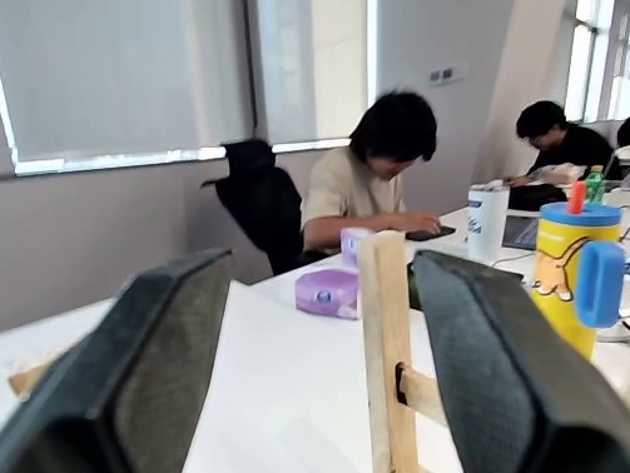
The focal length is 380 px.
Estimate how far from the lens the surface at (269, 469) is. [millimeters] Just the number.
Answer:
326
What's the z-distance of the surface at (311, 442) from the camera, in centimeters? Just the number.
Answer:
35.0
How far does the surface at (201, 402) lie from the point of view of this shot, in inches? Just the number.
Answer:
3.1
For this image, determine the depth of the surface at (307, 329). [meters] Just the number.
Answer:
0.547
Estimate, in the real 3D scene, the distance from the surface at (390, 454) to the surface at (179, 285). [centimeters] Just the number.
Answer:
20.3
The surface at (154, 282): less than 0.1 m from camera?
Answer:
Yes
